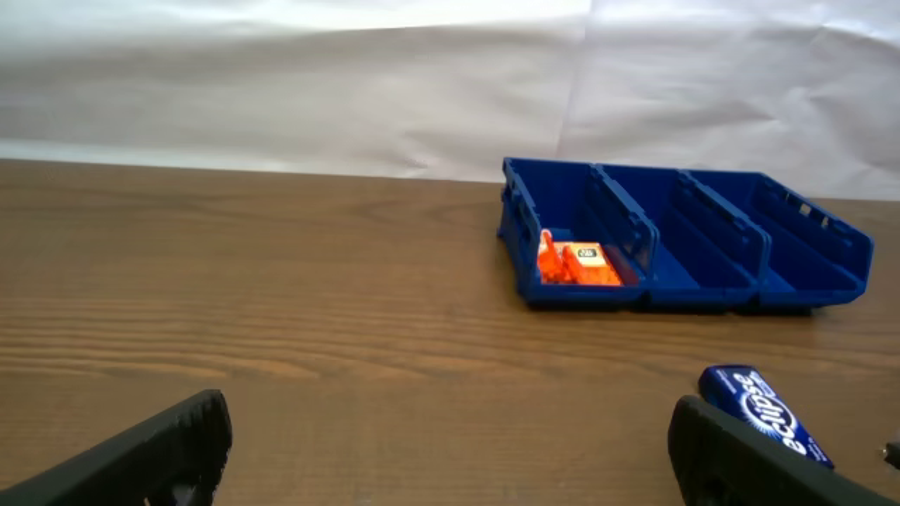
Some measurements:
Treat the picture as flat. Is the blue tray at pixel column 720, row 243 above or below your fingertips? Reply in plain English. The blue tray at pixel column 720, row 243 appears above the fingertips in the picture.
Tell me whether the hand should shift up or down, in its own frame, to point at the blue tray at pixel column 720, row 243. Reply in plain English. In the tool frame, pointing straight at the blue tray at pixel column 720, row 243 requires the gripper to move down.
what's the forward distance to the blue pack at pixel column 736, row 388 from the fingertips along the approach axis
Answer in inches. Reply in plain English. For the fingertips to be even with the blue pack at pixel column 736, row 388, the arm must advance 6.8 in.
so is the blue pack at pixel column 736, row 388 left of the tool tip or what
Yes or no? no
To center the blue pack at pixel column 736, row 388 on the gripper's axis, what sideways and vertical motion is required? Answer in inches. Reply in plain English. In the end effector's frame, pointing the fingers straight at the blue pack at pixel column 736, row 388 calls for a shift of 7.4 in to the right and 5.6 in down.
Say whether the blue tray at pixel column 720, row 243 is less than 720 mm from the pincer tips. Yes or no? yes
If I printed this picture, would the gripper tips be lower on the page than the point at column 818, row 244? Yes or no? Yes.
